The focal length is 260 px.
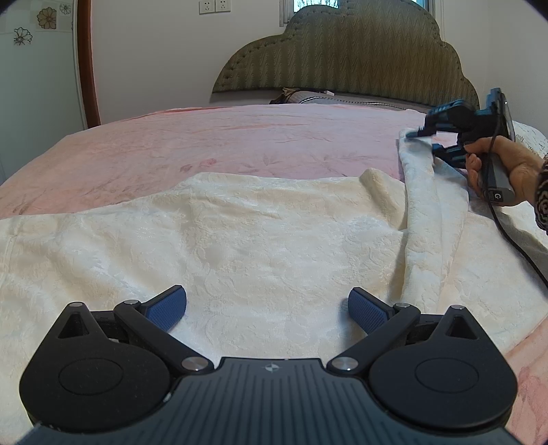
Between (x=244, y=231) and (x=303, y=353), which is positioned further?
(x=244, y=231)

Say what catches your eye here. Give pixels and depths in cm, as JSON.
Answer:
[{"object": "olive padded headboard", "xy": [343, 62], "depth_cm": 124.0}, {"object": "pink bedspread", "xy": [240, 144], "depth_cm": 38.3}, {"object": "cream textured fabric pants", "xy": [240, 240], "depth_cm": 18.4}]

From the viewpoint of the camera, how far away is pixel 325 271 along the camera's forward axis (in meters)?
0.163

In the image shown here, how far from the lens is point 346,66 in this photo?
1.261 m

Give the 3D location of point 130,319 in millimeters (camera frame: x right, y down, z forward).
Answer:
(-52, 32, 81)

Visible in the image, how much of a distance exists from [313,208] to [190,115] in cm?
49.1

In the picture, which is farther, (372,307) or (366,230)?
(366,230)

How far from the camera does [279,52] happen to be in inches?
46.17

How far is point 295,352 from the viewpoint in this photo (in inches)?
4.72

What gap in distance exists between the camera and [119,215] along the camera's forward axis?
209mm

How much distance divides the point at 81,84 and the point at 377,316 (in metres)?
1.728

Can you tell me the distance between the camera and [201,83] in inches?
49.15

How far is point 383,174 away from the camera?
235 millimetres

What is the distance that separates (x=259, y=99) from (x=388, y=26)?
1005 mm

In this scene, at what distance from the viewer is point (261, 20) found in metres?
1.074

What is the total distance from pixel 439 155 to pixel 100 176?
1.686 ft

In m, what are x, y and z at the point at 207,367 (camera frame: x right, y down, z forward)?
(-0.017, 0.037, 0.062)
